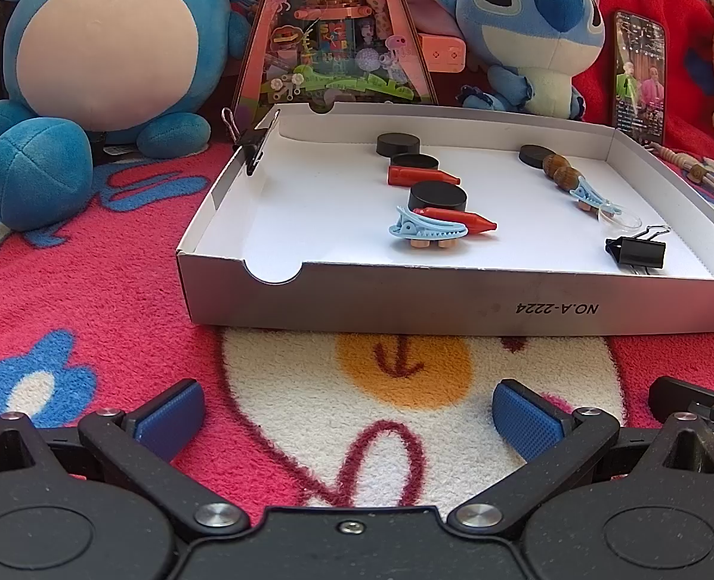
Let me know how far beyond the spot at x=218, y=387 the light blue hair clip @ x=427, y=228 sits along the viewing direction. Give it in inches. Just the number.
Answer:
2.5
Looking at this photo, would you say the spot at x=20, y=380 is nearer to the camera than the spot at x=205, y=49?
Answer:
yep
For my depth test, please say which of the spot at x=410, y=386 and the spot at x=596, y=555 is the farther object.
Answer:
spot at x=410, y=386
How much distance separates the camera from the spot at x=456, y=541? Give it in inches. Just the number.
Answer:
2.2
